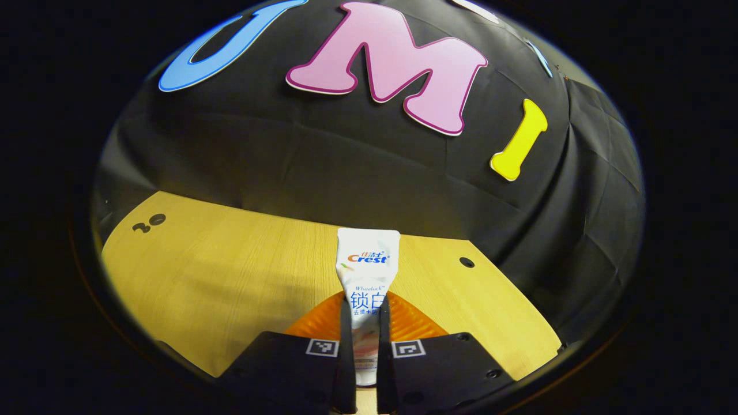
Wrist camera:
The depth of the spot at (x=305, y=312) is 0.22m.
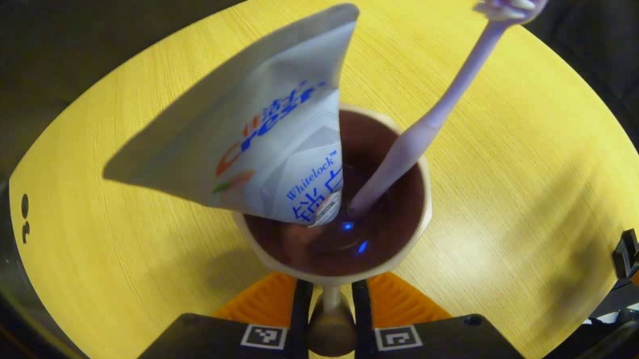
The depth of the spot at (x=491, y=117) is 0.23m.
